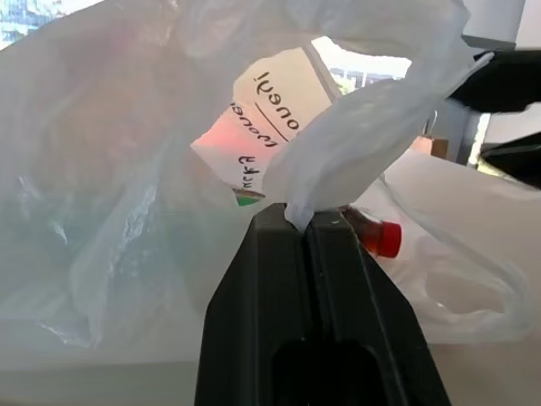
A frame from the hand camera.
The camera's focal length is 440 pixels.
[request] What's the camera's distance to the spot at pixel (98, 322) in metres?
[reply] 0.114m.
[request] Is it the case that the spot at pixel (326, 136) is closer to the camera than the spot at pixel (189, 212)?
[reply] Yes.
[request] For the log: distance between the spot at pixel (202, 218) and the spot at pixel (408, 127) in metres?
[reply] 0.055m.
[request] how much behind the spot at pixel (408, 127) is the spot at pixel (202, 218)
Give it in metres.
[reply] 0.023m.
